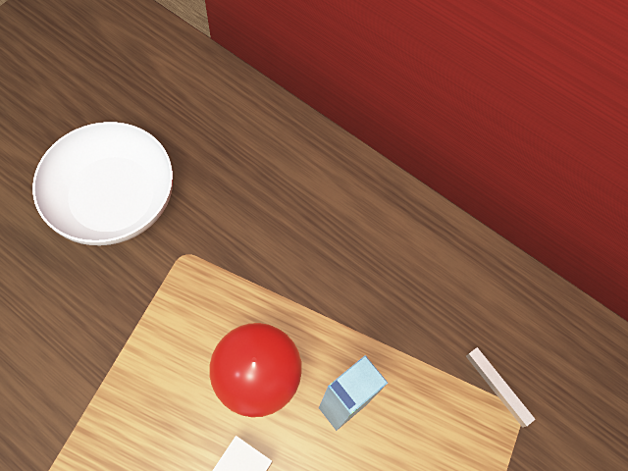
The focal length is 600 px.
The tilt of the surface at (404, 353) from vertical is 88 deg.
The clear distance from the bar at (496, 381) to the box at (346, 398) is 91 mm.
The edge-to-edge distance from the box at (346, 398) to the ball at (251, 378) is 19 mm.
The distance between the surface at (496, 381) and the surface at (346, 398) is 162 mm.
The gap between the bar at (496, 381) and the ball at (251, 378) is 135 mm.
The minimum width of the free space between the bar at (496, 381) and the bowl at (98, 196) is 270 mm.
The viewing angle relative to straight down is 23 deg.
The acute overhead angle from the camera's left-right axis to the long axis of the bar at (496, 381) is 55 deg.
